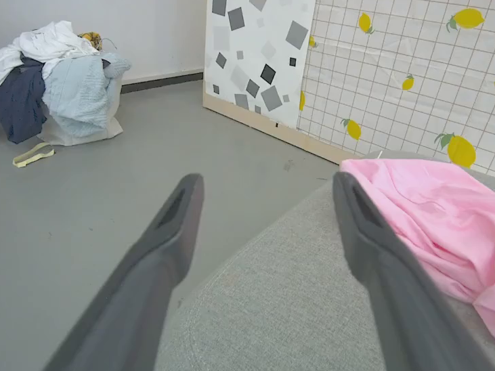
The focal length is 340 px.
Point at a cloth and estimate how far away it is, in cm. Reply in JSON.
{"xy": [19, 95], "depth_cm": 101.9}
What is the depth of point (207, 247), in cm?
81.9
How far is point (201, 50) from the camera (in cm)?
192.6
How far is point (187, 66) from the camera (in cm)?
190.6
